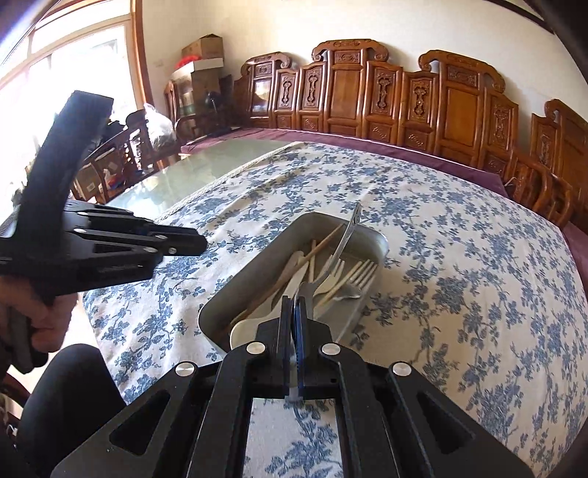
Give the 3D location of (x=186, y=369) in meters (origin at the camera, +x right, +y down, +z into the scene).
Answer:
(-0.037, 0.042, 0.064)

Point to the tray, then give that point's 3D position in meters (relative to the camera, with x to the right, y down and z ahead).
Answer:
(257, 272), at (-0.039, 0.027, 0.253)

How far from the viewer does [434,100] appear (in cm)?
84.5

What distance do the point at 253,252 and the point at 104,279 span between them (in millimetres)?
250

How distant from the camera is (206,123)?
1.547 meters

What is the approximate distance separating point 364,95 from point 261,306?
1.352m

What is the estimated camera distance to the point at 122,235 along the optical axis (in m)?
0.113

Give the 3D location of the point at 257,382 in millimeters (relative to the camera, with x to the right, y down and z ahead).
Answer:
(-12, 45, 66)

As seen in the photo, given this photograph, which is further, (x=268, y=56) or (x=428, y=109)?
(x=268, y=56)

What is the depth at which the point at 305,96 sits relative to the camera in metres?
1.289

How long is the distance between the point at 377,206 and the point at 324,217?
16.3cm

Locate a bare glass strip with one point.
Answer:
[206,166]

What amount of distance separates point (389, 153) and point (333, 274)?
939mm

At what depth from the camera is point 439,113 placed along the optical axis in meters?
0.862

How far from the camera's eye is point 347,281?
0.271 metres

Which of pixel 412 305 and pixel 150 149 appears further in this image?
pixel 150 149

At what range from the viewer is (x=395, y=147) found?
1.027 meters

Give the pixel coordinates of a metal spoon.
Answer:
(347, 235)

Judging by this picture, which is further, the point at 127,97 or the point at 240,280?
the point at 127,97

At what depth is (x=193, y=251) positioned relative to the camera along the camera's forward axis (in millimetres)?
179
